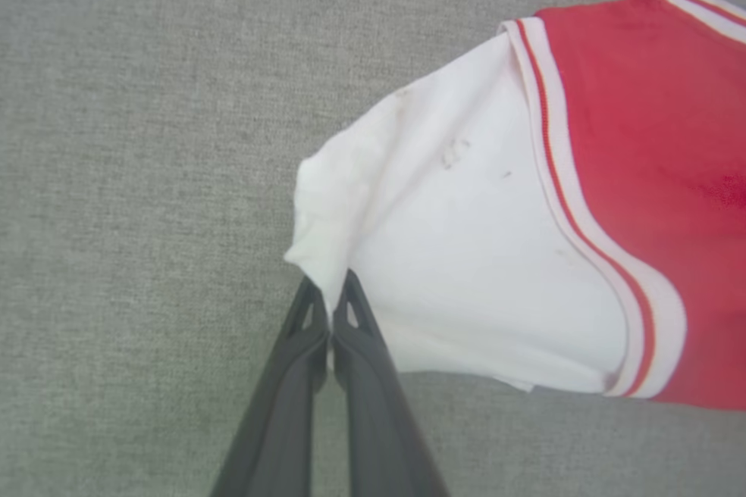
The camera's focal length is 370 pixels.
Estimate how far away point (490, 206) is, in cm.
13.9
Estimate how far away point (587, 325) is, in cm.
13.7
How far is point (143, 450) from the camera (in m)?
0.12
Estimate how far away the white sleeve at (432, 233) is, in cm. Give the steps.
True size ≈ 10.7 cm
Opposite edges: (378, 103), (492, 376)
Apparent size = √((492 - 378)² + (376 - 103)²) = 296 px
Distance = focal length · true size / apparent size = 370 · 10.7 / 296 = 13.4 cm
